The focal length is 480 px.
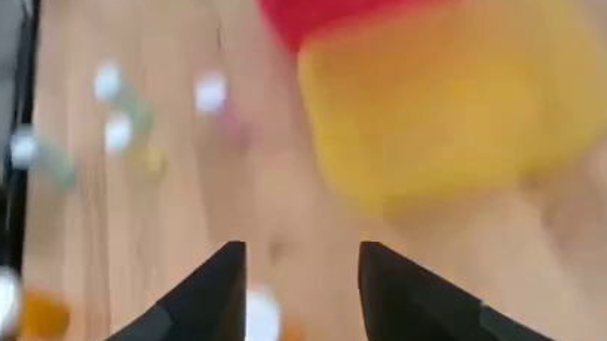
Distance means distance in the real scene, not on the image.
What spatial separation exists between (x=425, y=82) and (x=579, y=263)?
17.2 centimetres

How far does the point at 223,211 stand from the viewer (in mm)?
389

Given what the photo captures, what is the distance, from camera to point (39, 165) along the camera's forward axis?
418mm

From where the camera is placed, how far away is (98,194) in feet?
1.402

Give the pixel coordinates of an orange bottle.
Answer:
(264,328)

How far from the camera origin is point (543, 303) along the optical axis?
1.006 ft

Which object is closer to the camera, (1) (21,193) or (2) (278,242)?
(2) (278,242)

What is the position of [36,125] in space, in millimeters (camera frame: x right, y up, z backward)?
(-286, 49, -490)

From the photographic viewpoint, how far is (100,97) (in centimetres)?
48.4

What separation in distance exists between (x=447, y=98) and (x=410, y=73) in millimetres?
39

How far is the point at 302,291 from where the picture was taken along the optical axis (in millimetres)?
344

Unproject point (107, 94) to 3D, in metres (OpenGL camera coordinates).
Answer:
(-0.172, 0.067, -0.408)

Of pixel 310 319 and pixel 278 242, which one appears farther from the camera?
pixel 278 242

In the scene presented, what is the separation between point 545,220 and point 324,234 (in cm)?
14.8

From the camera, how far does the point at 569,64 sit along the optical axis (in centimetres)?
34.0

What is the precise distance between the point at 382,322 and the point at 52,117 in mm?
495

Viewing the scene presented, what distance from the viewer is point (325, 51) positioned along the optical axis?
377mm

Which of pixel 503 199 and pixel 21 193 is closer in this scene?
pixel 503 199
